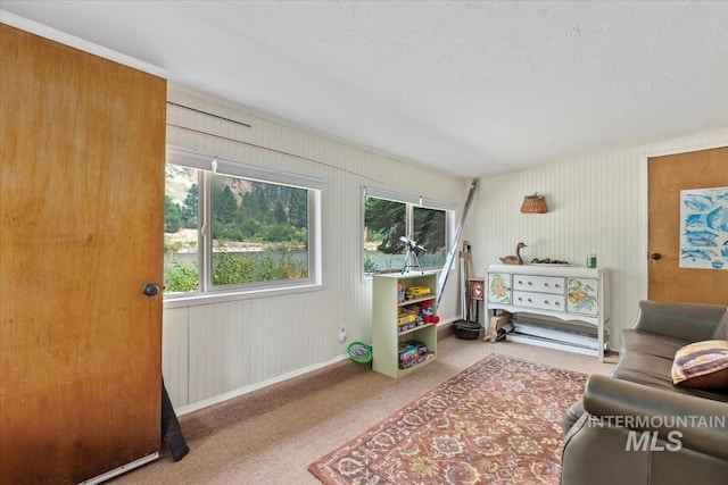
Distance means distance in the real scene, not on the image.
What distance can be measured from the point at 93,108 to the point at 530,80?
2257 millimetres

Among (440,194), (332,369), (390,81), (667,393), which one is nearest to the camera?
(667,393)

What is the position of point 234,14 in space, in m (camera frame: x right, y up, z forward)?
(-0.53, 0.94, 1.33)

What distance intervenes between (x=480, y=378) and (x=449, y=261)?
1.60 m

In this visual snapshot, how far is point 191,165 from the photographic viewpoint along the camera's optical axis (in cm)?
199

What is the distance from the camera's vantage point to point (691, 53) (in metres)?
1.60

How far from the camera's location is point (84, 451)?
4.83ft

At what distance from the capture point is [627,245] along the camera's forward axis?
10.7ft

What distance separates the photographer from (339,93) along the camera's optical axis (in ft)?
6.61

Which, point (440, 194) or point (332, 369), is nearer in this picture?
point (332, 369)

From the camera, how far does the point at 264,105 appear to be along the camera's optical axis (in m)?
2.16

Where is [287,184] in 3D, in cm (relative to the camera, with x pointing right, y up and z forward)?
(-58, 44, 246)

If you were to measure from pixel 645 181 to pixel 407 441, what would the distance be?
3.31 meters

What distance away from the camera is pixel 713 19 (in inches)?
53.4

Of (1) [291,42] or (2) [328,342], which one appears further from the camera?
(2) [328,342]

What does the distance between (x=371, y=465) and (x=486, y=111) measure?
2.30m

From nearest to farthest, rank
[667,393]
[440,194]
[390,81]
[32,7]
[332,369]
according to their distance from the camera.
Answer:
[667,393] → [32,7] → [390,81] → [332,369] → [440,194]

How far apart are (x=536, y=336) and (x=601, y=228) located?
1366 millimetres

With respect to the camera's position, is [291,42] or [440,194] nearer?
[291,42]

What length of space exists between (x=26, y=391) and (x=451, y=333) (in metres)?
3.71

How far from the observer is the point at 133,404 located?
1.62 meters

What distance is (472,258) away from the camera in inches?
175

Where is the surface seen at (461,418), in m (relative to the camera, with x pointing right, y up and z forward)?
(0.63, -1.14, 2.08)
